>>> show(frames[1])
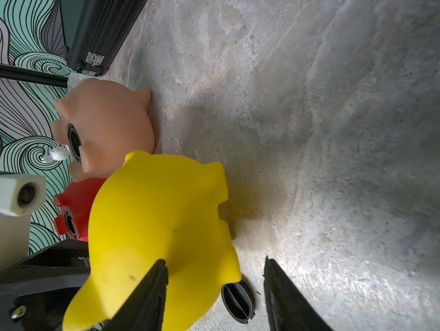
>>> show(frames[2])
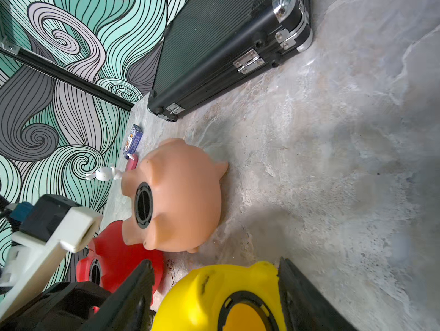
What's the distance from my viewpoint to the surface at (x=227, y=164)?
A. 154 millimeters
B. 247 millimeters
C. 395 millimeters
B
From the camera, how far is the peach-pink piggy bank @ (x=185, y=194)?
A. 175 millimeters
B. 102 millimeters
A
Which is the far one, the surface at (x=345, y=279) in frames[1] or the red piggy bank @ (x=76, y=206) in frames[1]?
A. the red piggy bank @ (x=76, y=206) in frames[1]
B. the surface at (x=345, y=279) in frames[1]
A
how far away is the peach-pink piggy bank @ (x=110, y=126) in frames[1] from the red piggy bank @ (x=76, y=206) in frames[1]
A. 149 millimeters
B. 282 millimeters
A
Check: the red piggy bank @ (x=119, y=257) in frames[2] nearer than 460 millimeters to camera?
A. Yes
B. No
A
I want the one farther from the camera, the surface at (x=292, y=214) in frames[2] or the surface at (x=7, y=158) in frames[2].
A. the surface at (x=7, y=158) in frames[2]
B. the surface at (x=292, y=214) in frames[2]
A
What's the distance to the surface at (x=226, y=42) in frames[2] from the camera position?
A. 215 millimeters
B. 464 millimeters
A
